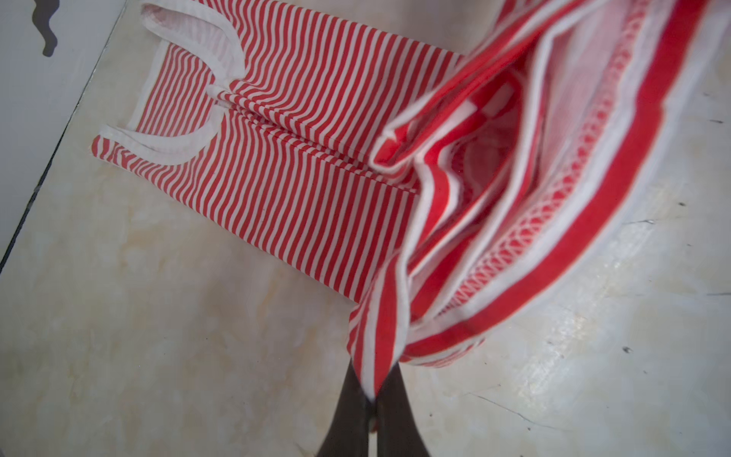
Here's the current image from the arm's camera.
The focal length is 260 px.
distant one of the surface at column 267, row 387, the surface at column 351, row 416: the surface at column 267, row 387
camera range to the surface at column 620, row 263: 6.3 in
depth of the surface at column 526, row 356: 6.7 in
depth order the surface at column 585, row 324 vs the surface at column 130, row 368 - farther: the surface at column 130, row 368
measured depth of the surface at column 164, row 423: 9.6 in
